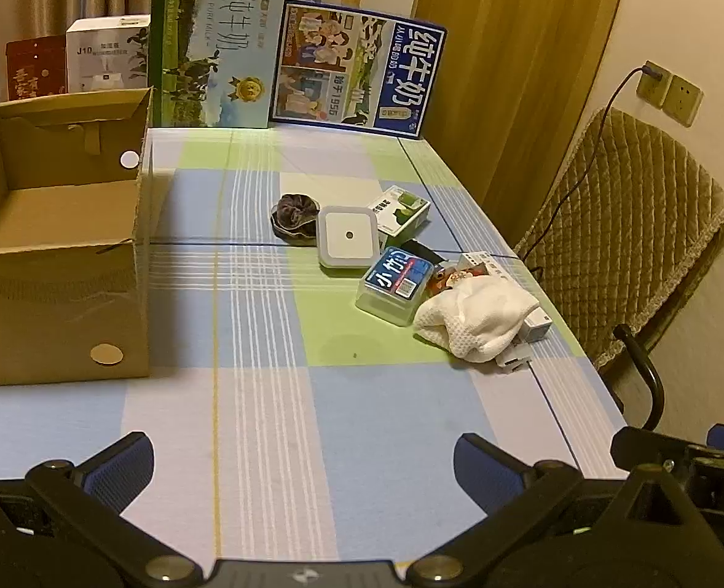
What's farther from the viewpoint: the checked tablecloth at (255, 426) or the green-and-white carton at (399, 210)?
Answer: I'd go with the green-and-white carton.
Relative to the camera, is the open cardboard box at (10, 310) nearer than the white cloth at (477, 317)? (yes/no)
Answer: yes
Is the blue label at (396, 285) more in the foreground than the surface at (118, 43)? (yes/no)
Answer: yes
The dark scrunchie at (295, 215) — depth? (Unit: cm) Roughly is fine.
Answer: Somewhere near 49 centimetres.
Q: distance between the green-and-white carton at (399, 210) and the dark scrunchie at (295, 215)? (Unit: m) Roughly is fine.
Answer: The distance is about 0.13 metres.
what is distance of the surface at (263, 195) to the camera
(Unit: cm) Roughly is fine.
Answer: Its depth is about 57 centimetres.
